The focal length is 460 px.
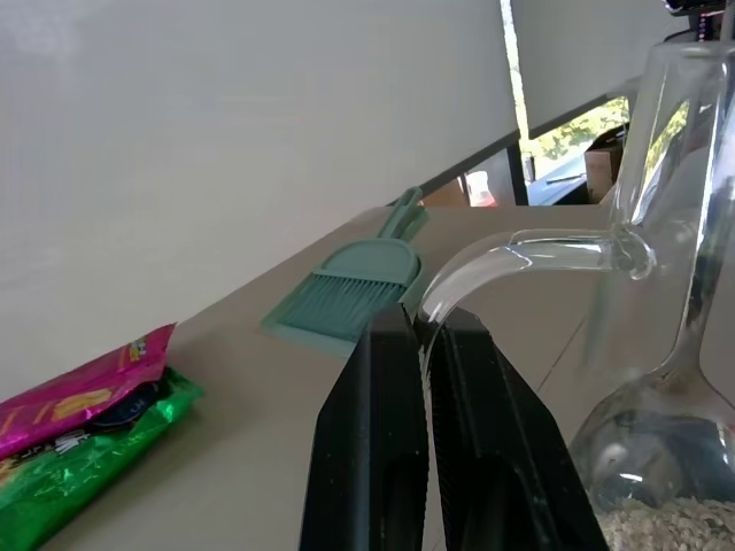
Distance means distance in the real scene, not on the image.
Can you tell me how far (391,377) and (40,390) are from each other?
387mm

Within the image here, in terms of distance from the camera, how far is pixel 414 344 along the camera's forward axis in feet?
0.245

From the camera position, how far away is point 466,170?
1029 mm

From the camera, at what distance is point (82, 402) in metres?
0.316

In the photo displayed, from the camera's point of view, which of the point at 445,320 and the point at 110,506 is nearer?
the point at 445,320

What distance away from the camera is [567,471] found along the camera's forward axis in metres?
0.059

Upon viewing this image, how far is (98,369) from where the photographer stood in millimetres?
371

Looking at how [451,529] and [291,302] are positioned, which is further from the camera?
[291,302]

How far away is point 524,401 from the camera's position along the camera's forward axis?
6.7cm

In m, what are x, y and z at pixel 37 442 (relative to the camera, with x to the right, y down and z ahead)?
(-0.213, 0.107, 0.288)

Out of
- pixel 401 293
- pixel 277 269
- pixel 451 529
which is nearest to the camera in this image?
pixel 451 529

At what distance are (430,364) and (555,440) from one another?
0.025 meters

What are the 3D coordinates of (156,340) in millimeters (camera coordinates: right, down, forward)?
(-181, 54, 386)

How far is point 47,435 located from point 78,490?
0.052 metres

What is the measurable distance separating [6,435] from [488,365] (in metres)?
0.346

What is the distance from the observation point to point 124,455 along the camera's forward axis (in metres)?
0.283

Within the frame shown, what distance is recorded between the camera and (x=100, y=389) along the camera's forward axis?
0.336 m

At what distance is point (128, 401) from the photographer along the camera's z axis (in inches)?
12.27

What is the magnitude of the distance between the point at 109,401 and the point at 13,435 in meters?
0.058

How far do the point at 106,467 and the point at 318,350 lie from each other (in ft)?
0.516

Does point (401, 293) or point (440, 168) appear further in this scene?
point (440, 168)

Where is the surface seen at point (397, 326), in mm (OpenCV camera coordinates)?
(5, 9, 79)

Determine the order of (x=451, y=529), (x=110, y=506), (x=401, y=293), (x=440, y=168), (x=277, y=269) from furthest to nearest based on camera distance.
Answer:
(x=440, y=168) → (x=277, y=269) → (x=401, y=293) → (x=110, y=506) → (x=451, y=529)
